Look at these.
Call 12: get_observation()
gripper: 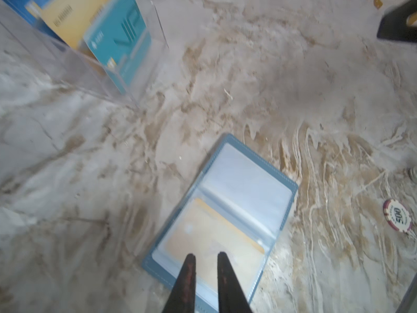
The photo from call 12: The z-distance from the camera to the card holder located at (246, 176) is 19.6 centimeters.
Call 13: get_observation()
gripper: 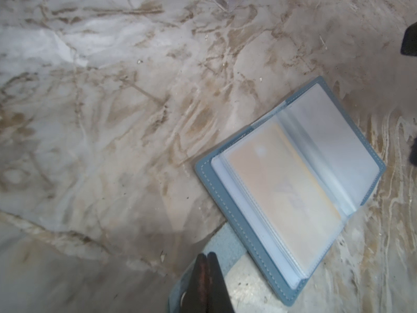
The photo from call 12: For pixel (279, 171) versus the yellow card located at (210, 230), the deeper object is pixel (279, 171).
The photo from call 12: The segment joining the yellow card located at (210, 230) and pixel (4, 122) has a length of 22.1 centimeters.
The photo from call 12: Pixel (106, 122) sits 19.1 centimeters from the camera.
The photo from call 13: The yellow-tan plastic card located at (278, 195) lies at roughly 12.4 centimeters from the camera.
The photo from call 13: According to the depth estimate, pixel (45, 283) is 8.2 centimeters from the camera.
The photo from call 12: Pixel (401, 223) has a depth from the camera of 23.1 centimeters.
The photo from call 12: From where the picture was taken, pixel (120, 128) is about 19.2 centimeters away.
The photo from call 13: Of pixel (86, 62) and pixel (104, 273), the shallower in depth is pixel (104, 273).
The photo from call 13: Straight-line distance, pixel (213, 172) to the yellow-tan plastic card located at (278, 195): 4.9 centimeters.
